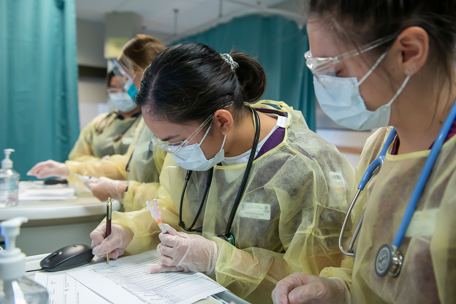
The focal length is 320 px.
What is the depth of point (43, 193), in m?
1.52
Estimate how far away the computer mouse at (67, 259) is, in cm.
80.0
